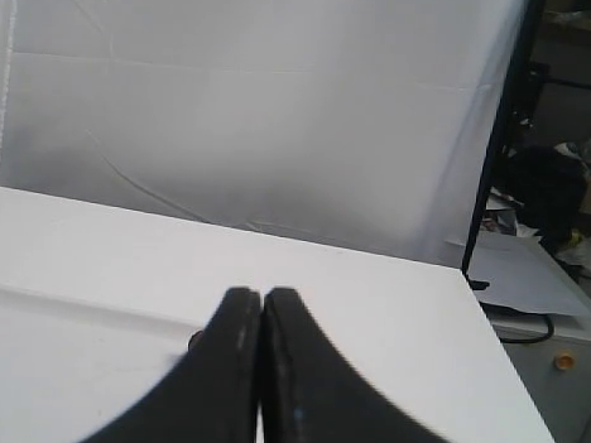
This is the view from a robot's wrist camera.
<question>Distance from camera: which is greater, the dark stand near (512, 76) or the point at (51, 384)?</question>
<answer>The dark stand near (512, 76) is further away.</answer>
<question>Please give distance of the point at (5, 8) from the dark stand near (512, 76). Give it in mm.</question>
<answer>It comes to 608 mm.</answer>
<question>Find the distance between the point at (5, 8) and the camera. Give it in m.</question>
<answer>Close to 0.720 m.</answer>
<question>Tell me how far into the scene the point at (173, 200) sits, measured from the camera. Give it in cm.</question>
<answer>81.2 cm.</answer>
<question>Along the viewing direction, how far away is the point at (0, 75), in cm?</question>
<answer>It's roughly 75.1 cm from the lens.</answer>
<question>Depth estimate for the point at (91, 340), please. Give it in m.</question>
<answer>Somewhere near 0.484 m.</answer>
